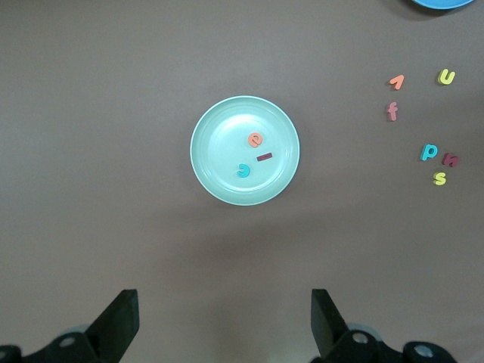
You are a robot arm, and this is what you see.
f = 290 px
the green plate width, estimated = 20 cm
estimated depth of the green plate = 55 cm
